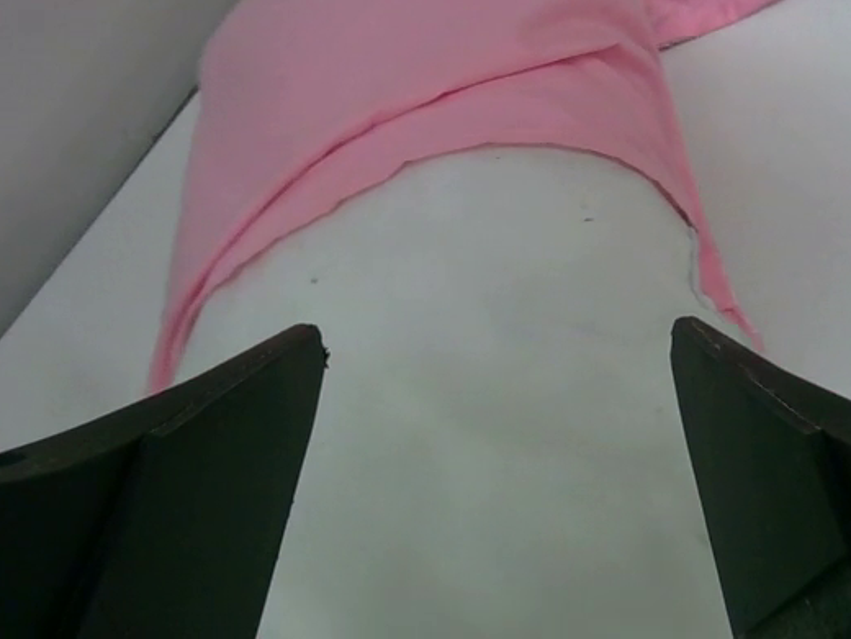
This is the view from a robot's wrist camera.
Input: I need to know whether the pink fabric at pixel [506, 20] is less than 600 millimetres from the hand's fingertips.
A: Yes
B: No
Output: A
